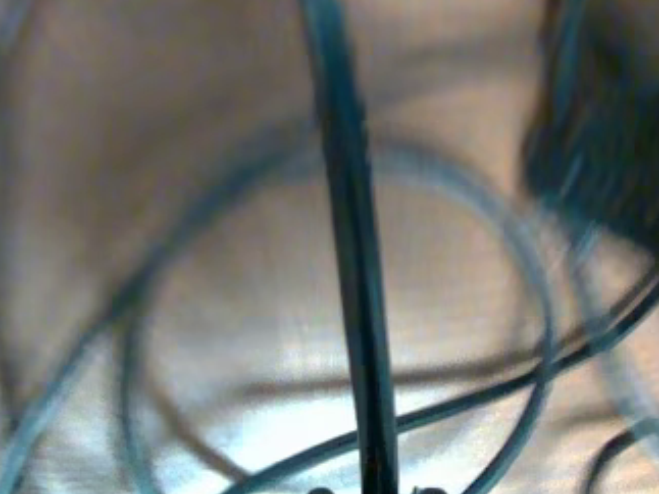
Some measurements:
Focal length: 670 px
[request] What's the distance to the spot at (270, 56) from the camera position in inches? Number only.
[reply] 6.8
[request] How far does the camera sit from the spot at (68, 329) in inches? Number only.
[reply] 6.4
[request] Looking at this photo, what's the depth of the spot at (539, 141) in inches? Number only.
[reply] 7.2
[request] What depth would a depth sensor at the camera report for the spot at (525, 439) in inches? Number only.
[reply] 7.1
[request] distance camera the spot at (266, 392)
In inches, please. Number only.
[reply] 6.7
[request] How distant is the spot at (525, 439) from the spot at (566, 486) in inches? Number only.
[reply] 0.8
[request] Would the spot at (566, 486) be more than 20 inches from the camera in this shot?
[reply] no
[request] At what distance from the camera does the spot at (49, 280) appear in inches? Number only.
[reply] 6.4
